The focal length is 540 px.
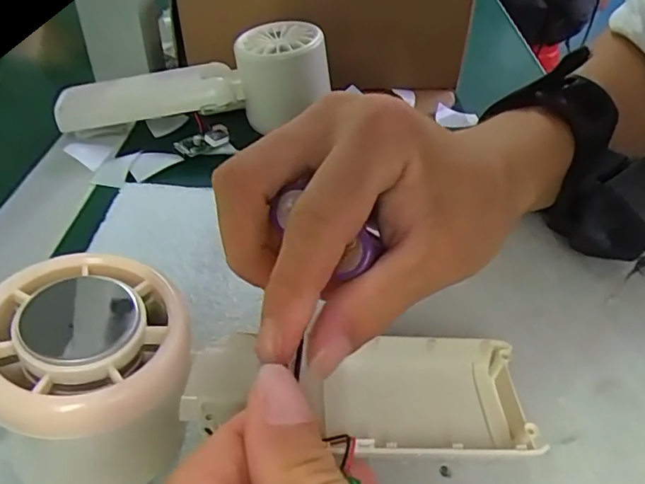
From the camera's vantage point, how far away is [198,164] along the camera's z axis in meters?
0.314

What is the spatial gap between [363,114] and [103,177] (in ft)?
0.658

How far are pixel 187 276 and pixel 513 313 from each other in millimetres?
141

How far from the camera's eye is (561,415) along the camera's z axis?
0.192 m

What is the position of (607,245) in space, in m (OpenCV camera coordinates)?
(0.125, 0.001, 0.235)

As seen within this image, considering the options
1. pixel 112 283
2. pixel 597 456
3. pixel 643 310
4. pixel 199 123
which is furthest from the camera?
pixel 199 123

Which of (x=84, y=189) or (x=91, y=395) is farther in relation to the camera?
(x=84, y=189)

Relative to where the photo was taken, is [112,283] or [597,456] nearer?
[112,283]

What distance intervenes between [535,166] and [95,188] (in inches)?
9.01

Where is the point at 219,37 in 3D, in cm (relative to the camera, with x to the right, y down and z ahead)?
(-7.9, -15.6, 41.0)

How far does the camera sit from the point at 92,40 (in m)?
0.360

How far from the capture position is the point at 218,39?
1.360ft

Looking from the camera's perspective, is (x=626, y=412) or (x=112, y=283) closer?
(x=112, y=283)

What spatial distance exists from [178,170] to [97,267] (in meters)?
0.156

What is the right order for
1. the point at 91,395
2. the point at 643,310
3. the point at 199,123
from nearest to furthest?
the point at 91,395
the point at 643,310
the point at 199,123

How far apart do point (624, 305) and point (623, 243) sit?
0.089ft

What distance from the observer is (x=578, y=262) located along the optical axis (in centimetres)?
25.4

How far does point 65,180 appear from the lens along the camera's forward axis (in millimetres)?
303

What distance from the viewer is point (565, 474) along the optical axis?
17.5 cm

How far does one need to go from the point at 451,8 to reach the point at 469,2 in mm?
13

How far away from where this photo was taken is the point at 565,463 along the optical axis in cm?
17.9

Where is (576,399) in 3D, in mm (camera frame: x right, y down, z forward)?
(93, 57, 196)

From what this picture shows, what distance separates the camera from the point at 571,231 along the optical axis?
0.257m
